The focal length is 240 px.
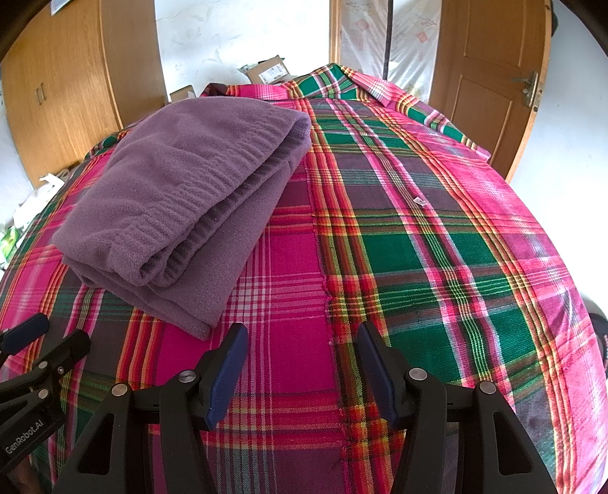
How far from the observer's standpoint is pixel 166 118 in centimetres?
17.0

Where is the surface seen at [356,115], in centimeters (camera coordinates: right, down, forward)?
(9.1, -23.4, 38.1)

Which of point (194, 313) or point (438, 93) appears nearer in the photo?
point (194, 313)

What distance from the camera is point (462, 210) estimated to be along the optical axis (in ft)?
0.648

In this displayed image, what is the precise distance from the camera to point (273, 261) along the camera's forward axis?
0.156 m

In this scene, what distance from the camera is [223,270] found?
12.6cm

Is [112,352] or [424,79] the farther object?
[424,79]

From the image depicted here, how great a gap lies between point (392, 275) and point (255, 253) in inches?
3.53

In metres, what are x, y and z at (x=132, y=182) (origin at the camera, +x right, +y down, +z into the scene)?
(-0.108, -0.043, 0.124)

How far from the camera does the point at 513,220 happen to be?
193 millimetres

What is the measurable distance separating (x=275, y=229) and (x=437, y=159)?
0.239 meters

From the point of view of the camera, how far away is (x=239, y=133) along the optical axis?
0.148 meters

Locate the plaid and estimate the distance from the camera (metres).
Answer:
(425, 250), 0.162 metres

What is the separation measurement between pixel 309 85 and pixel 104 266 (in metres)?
0.480

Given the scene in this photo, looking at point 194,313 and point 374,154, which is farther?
point 374,154

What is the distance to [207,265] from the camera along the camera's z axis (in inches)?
4.90

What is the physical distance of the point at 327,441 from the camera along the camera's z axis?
8.4 cm
